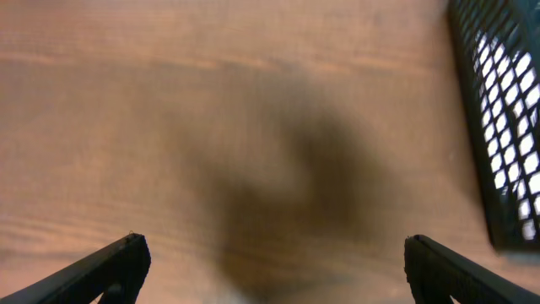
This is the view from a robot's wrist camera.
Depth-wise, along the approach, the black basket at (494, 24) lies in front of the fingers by 6 in.
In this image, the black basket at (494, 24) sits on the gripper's right.
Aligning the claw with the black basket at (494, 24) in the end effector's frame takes 6 in to the right and 3 in up.
